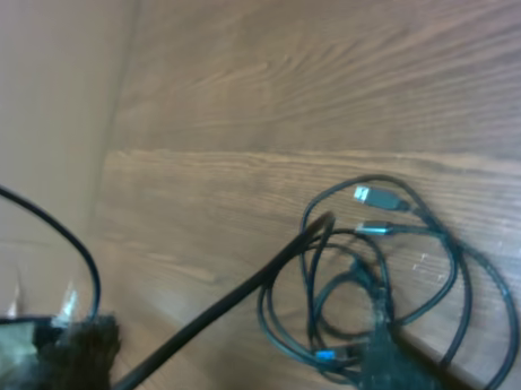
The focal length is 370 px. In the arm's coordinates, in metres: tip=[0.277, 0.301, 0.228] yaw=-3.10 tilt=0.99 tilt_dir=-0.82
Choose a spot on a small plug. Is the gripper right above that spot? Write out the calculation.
Small plug: pixel (380, 198)
Going straight down, the gripper lands at: (483, 312)
Gap right in the picture ~ -0.065 m
Gap up in the picture ~ 0.095 m
Picture right, in the arm's axes = (cos(yaw), sin(yaw)) = (cos(-3.10), sin(-3.10)) = (-0.999, -0.042)
Picture up, in the arm's axes = (-sin(yaw), cos(yaw)) = (0.042, -0.999)
Move = gap right * picture right + gap up * picture up = -0.065 * (-0.999, -0.042) + 0.095 * (0.042, -0.999) = (0.069, -0.092) m
Goal = tip + move = (0.277, 0.301) + (0.069, -0.092) = (0.346, 0.209) m
Distance to move = sqrt(0.069**2 + (-0.092)**2) = 0.115 m
Lined up (within 0.02 m)? 0.115 >= 0.02, so no
